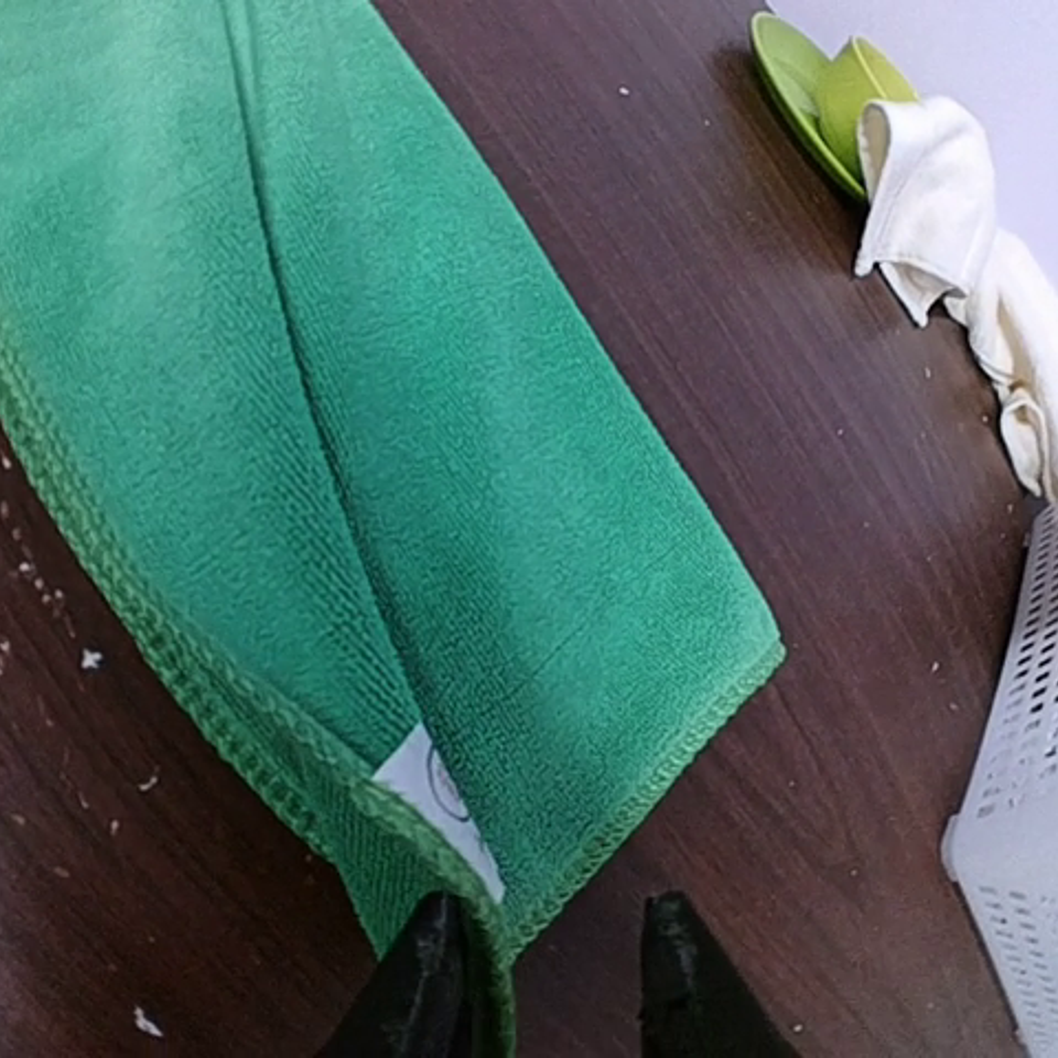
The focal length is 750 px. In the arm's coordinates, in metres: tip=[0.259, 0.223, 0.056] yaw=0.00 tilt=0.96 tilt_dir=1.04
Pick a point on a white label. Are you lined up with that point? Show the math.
White label: at (413, 772)
Spot straight below the gripper: (405, 889)
Offset right in the picture ≈ -0.005 m
Offset up in the picture ≈ 0.022 m
Picture right, in the arm's axes = (cos(yaw), sin(yaw)) = (cos(0.00), sin(0.00)) = (1.000, 0.000)
Picture up, in the arm's axes = (-sin(yaw), cos(yaw)) = (0.000, 1.000)
Move = offset right * picture right + offset up * picture up = -0.005 * (1.000, 0.000) + 0.022 * (0.000, 1.000) = (-0.005, 0.022) m
New position = tip + move = (0.259, 0.223) + (-0.005, 0.022) = (0.254, 0.245) m
Length of the move = sqrt((-0.005)^2 + 0.022^2) = 0.023 m
Lined up (within 0.02 m)? 0.023 >= 0.02, so no
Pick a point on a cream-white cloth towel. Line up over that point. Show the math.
Cream-white cloth towel: at (937, 243)
Spot straight below the gripper: (405, 889)
Offset right in the picture ≈ 0.261 m
Offset up in the picture ≈ 0.276 m
Picture right, in the arm's axes = (cos(yaw), sin(yaw)) = (cos(0.00), sin(0.00)) = (1.000, 0.000)
Picture up, in the arm's axes = (-sin(yaw), cos(yaw)) = (0.000, 1.000)
Move = offset right * picture right + offset up * picture up = 0.261 * (1.000, 0.000) + 0.276 * (0.000, 1.000) = (0.261, 0.276) m
New position = tip + move = (0.259, 0.223) + (0.261, 0.276) = (0.520, 0.499) m
Length of the move = sqrt(0.261^2 + 0.276^2) = 0.380 m
Lined up before the move (within 0.02 m)? 0.380 >= 0.02, so no
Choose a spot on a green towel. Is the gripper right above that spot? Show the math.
Green towel: at (325, 428)
Spot straight below the gripper: (405, 889)
Offset right in the picture ≈ -0.025 m
Offset up in the picture ≈ 0.084 m
Picture right, in the arm's axes = (cos(yaw), sin(yaw)) = (cos(0.00), sin(0.00)) = (1.000, 0.000)
Picture up, in the arm's axes = (-sin(yaw), cos(yaw)) = (0.000, 1.000)
Move = offset right * picture right + offset up * picture up = -0.025 * (1.000, 0.000) + 0.084 * (0.000, 1.000) = (-0.025, 0.084) m
New position = tip + move = (0.259, 0.223) + (-0.025, 0.084) = (0.234, 0.307) m
Length of the move = sqrt((-0.025)^2 + 0.084^2) = 0.088 m
Lined up (within 0.02 m)? 0.088 >= 0.02, so no
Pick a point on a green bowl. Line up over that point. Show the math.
Green bowl: at (858, 78)
Spot straight below the gripper: (405, 889)
Offset right in the picture ≈ 0.201 m
Offset up in the picture ≈ 0.353 m
Picture right, in the arm's axes = (cos(yaw), sin(yaw)) = (cos(0.00), sin(0.00)) = (1.000, 0.000)
Picture up, in the arm's axes = (-sin(yaw), cos(yaw)) = (0.000, 1.000)
Move = offset right * picture right + offset up * picture up = 0.201 * (1.000, 0.000) + 0.353 * (0.000, 1.000) = (0.201, 0.353) m
New position = tip + move = (0.259, 0.223) + (0.201, 0.353) = (0.460, 0.576) m
Length of the move = sqrt(0.201^2 + 0.353^2) = 0.406 m
Lined up before the move (within 0.02 m)? 0.406 >= 0.02, so no
